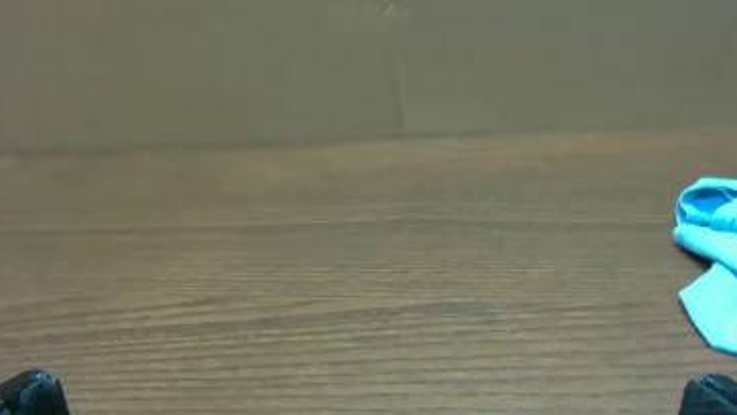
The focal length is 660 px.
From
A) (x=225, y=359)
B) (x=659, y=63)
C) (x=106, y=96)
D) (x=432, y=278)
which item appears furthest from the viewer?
(x=106, y=96)

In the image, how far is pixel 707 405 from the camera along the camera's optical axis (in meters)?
0.089

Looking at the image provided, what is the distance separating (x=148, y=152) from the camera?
2.284ft

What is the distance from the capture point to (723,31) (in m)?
0.534

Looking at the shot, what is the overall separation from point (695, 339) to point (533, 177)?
20.8 centimetres

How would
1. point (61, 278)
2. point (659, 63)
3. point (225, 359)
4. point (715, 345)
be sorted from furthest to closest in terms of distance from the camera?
point (659, 63) → point (61, 278) → point (225, 359) → point (715, 345)

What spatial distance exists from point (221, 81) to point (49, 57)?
7.44 inches

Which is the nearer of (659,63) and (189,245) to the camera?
(189,245)

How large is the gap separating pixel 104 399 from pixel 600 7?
1.550ft

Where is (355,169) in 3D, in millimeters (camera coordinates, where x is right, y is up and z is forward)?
(-12, 35, 596)

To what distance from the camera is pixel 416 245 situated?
47.1 centimetres

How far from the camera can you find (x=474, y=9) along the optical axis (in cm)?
56.3

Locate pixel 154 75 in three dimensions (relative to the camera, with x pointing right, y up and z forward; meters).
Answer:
(-0.216, 0.134, 0.658)

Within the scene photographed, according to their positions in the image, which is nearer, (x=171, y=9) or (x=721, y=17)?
(x=721, y=17)

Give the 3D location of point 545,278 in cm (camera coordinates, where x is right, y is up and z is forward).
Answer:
(11.2, -4.4, 41.9)

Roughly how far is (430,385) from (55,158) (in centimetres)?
53.9

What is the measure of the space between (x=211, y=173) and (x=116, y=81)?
0.499 feet

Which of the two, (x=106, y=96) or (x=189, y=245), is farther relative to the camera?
(x=106, y=96)

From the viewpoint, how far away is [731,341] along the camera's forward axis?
346mm

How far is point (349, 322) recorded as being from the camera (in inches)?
15.99

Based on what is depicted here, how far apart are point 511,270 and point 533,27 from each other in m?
0.242

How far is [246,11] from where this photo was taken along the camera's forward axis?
23.76 inches

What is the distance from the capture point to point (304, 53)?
2.015 ft
